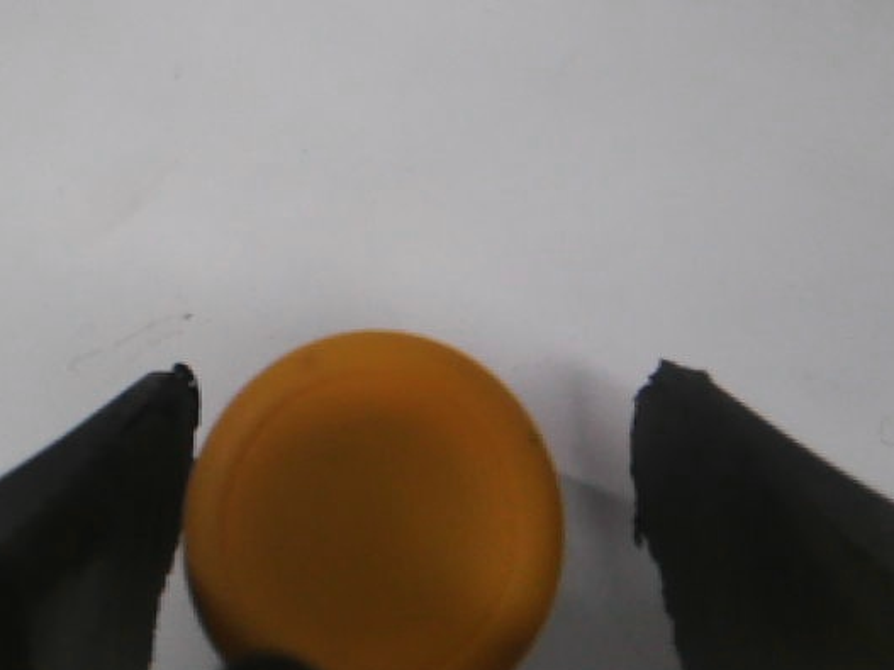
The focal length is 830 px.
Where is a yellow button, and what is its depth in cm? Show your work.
Location: (375, 508)
Edges: (187, 504), (560, 504)
Span in the image = 560 - 187 = 373 px
Physical span ≈ 3.8 cm
Depth = focal length · physical span / span in the image = 830 · 3.8 / 373 = 8.5 cm
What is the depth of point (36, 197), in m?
0.174
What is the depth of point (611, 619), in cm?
14.9
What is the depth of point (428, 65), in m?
0.180
